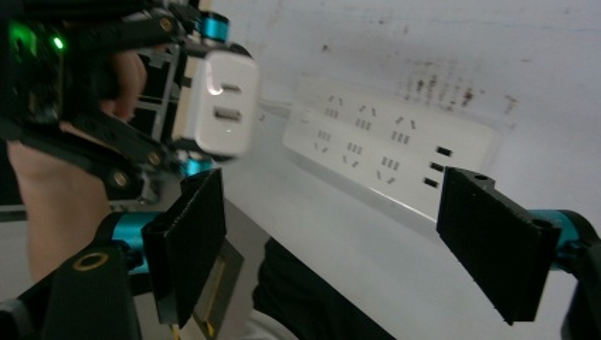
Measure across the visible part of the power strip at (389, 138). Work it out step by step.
Real span ≈ 8.5 cm
Opposite edges: (373, 190), (401, 102)
Span in pixels = √((401 − 373)² + (190 − 102)²) = 92 px
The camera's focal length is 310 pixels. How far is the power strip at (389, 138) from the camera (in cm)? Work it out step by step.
Distance = focal length × real span ÷ span in pixels = 310 × 8.5 ÷ 92 = 28.6 cm
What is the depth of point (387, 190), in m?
0.284
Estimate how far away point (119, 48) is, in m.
0.160
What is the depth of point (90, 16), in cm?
15.5
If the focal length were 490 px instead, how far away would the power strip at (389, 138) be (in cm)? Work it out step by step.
Distance = focal length × real span ÷ span in pixels = 490 × 8.5 ÷ 92 = 45.3 cm
